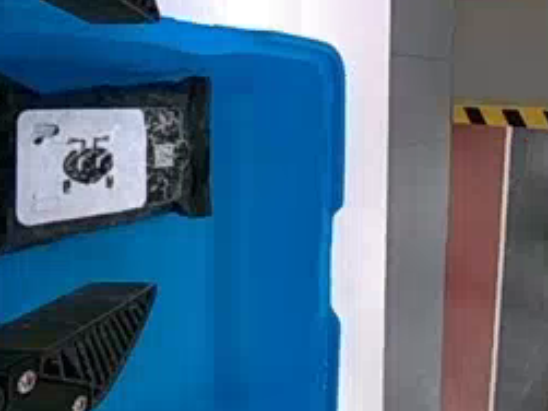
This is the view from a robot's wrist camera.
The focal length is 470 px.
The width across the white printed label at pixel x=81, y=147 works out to 63 mm.
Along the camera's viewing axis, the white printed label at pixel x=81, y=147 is 238 mm out.
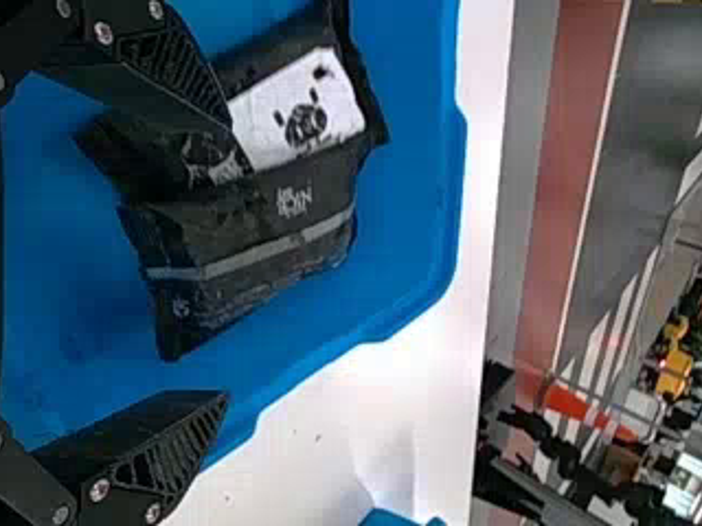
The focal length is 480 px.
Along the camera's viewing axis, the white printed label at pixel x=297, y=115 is 230 mm out.
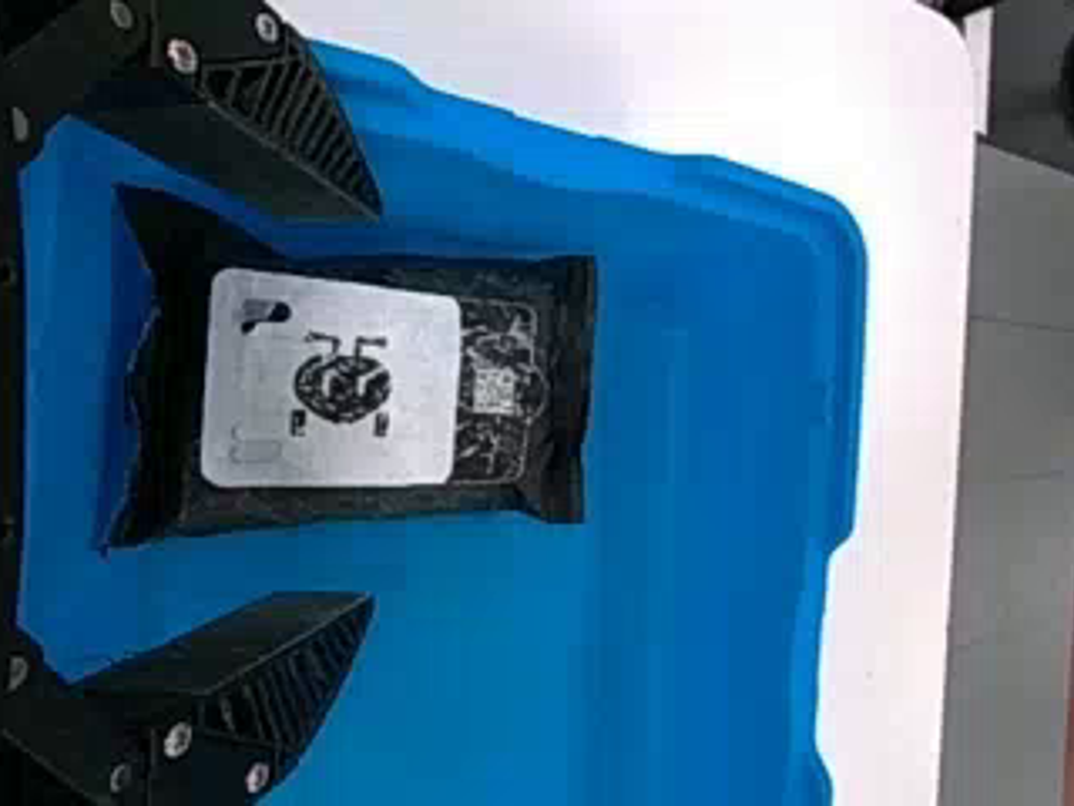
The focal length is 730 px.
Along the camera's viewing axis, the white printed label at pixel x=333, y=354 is 197 mm out.
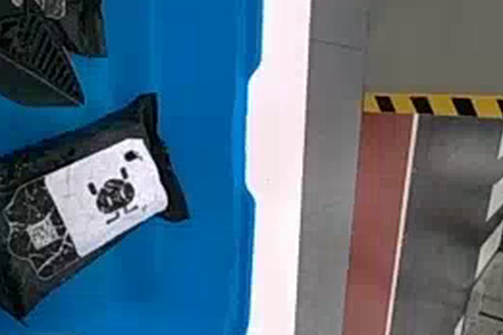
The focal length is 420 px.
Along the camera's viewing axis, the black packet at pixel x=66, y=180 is 227 mm out.
